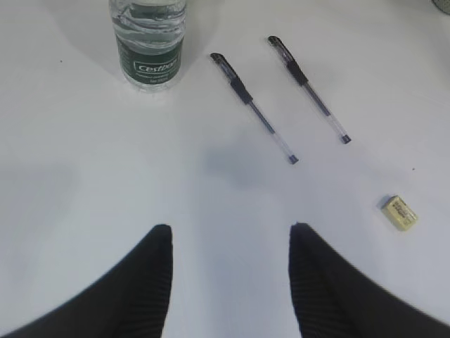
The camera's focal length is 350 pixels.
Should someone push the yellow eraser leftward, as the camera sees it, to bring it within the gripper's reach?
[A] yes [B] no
A
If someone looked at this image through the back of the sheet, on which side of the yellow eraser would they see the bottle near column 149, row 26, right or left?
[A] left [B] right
B
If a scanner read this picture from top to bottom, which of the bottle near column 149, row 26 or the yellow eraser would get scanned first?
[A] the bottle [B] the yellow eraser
A
